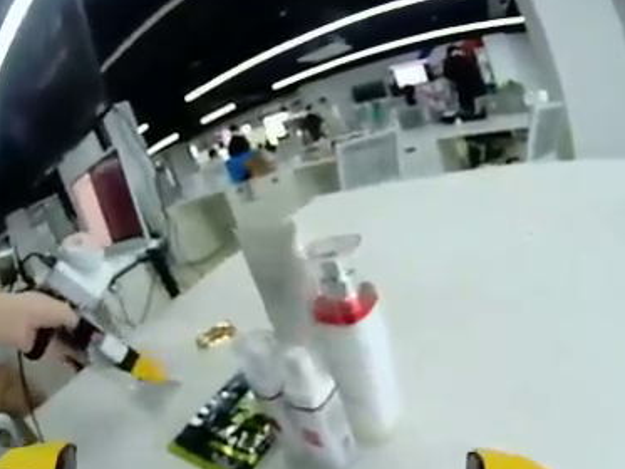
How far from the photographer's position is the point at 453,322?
1.239 feet

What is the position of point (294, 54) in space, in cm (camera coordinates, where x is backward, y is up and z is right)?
(-504.8, 283.9, -19.1)

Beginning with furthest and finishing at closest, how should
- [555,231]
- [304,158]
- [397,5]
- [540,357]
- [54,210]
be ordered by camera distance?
[397,5] > [54,210] > [304,158] > [555,231] > [540,357]

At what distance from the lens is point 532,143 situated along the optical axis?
159.8cm

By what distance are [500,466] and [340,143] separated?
191.1cm

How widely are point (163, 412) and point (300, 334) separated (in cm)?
24.1

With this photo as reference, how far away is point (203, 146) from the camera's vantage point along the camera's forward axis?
5066 mm

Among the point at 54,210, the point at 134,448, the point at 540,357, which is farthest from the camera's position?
the point at 54,210

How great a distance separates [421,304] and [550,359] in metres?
0.193

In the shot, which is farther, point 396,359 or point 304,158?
point 304,158

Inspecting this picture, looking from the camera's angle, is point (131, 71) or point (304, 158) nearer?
point (304, 158)

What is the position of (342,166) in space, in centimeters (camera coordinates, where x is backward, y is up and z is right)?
(-195.8, 38.0, 17.3)

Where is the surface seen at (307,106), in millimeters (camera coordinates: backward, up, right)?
(-5291, 2007, -28)

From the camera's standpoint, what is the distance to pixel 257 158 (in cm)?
323.8

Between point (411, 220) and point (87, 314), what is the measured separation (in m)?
0.644

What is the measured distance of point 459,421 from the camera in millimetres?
244

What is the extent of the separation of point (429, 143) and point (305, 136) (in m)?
2.905

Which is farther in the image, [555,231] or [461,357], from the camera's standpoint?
[555,231]

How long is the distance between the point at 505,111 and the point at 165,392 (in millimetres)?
3959

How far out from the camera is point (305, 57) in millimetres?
5069

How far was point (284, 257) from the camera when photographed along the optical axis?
24.2 cm

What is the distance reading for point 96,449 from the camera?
30.9 centimetres

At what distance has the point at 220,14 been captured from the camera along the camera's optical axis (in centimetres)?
342.0
